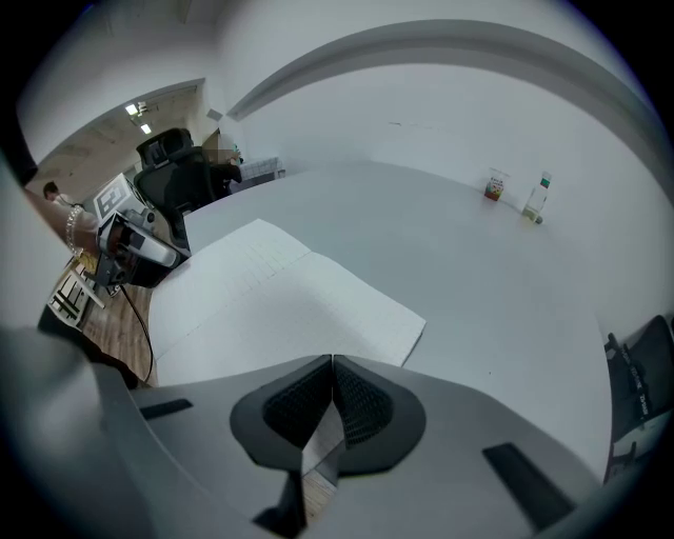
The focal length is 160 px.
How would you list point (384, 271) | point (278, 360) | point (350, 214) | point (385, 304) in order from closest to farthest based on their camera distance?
point (278, 360) < point (385, 304) < point (384, 271) < point (350, 214)

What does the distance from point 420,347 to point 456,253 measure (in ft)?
0.577

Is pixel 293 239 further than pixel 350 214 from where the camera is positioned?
No

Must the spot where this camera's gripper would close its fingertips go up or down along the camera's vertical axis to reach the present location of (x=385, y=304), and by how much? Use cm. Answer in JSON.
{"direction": "up", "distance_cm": 2.4}

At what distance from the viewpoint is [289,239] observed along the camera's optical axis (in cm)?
23.9

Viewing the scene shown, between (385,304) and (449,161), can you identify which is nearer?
(385,304)

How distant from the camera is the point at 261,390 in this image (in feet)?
0.200

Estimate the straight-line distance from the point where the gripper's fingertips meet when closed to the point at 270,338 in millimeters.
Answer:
58

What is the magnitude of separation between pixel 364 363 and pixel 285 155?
179.4 centimetres

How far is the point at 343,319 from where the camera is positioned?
0.145 metres

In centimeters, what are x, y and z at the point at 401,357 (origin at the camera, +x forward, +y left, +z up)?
(11.8, -5.5, -6.7)

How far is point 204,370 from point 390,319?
0.593ft

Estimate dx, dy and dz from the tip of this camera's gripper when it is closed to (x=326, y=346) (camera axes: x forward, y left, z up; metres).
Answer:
(0.021, 0.000, -0.006)

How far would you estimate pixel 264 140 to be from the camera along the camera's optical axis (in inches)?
53.57

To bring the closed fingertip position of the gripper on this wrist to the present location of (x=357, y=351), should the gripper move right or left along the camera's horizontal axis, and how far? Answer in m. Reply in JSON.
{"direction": "right", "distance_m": 0.026}

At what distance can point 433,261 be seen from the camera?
201 mm

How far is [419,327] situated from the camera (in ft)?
0.448

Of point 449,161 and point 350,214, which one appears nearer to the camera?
point 350,214

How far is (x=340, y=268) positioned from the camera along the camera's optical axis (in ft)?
0.629

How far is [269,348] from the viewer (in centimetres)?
12.6

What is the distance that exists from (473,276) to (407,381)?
19.8cm

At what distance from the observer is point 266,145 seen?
1.389 meters

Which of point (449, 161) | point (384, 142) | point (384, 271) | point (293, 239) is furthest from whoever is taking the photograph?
point (384, 142)

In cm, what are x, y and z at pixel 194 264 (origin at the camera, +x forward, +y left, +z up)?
(20.6, 22.5, 1.8)

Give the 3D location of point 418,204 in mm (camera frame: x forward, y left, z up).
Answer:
(340, -201, 172)

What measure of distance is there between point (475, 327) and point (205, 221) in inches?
20.75

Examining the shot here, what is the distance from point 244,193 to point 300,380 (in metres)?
0.554
